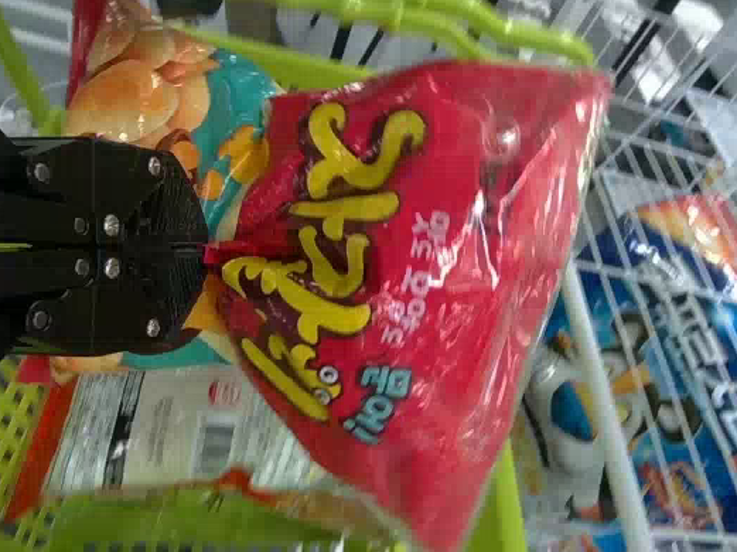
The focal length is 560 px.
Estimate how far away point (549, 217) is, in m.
0.180
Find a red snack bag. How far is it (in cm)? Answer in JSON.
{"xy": [418, 262], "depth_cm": 16.4}
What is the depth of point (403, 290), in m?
0.163
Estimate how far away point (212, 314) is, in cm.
18.7
